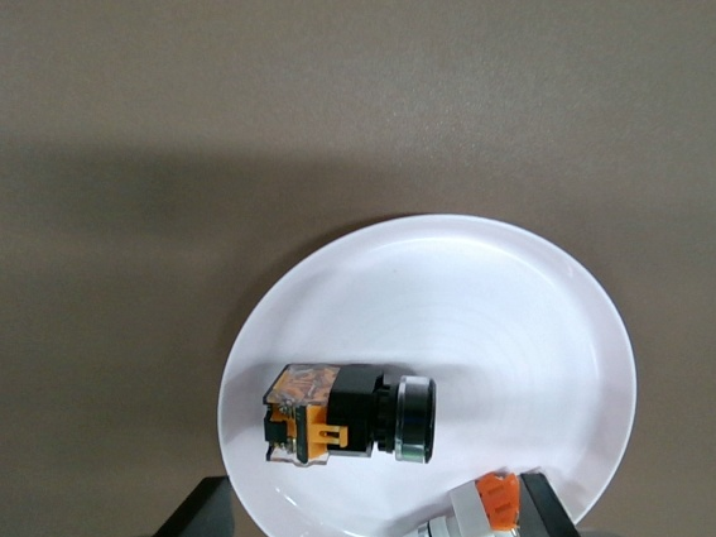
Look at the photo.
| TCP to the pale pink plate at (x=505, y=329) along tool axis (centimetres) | 6 |
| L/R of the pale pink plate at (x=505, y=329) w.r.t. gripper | right |
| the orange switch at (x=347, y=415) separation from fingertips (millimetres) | 31 |
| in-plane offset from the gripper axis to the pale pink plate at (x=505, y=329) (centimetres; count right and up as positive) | (6, 4) |
